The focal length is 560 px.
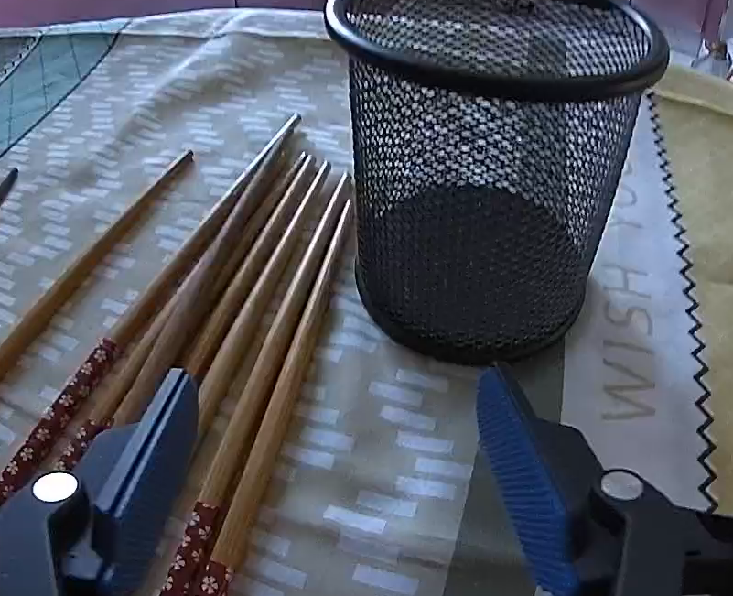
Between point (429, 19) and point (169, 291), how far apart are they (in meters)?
0.130

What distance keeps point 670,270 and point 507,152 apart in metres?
0.118

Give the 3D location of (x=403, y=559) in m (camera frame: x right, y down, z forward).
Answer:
(0.010, 0.067, 0.133)

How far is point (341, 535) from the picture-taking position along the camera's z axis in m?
0.139

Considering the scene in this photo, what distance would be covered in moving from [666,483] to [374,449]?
8.7 centimetres

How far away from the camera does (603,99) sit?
102 mm

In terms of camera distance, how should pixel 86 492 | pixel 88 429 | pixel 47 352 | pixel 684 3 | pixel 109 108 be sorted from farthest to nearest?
1. pixel 684 3
2. pixel 109 108
3. pixel 47 352
4. pixel 88 429
5. pixel 86 492

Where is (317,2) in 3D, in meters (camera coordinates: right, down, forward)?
(-0.132, -0.836, 1.436)

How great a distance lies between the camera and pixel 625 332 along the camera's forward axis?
17.7cm

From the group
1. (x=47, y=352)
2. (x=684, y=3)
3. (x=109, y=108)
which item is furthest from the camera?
(x=684, y=3)

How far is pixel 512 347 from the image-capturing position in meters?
0.171

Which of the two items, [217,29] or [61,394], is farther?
[217,29]

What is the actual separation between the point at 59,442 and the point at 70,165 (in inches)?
6.18

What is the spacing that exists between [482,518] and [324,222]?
12.5 cm

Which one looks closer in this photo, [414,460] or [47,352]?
[414,460]

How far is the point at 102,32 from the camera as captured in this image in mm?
338

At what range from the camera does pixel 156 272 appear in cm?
20.3

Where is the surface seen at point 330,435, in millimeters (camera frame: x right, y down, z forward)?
(-10, 40, 158)

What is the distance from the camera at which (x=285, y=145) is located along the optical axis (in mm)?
250

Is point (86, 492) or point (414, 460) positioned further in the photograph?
point (414, 460)

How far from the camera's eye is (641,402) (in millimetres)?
160

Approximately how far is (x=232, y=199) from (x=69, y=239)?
0.075 m

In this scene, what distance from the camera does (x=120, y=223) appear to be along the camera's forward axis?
216 millimetres
